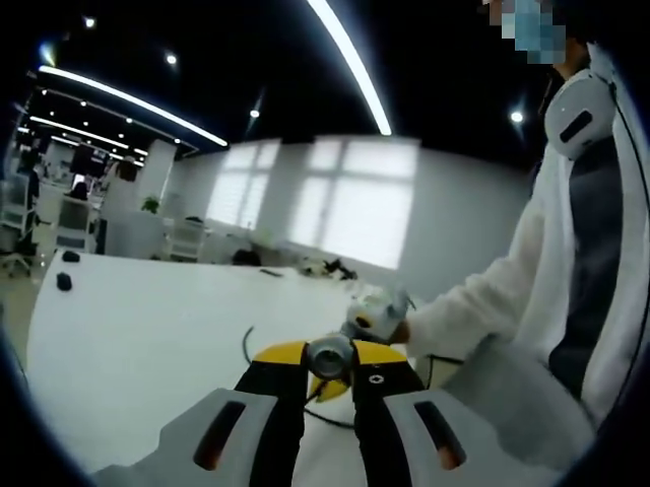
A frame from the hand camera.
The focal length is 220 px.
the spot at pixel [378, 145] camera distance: 2.712 meters.
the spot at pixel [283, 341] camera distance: 0.561 meters.
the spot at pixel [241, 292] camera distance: 0.872 meters.
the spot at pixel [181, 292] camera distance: 0.632 meters.
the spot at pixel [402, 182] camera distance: 2.531 meters.
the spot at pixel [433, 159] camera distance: 2.385 meters.
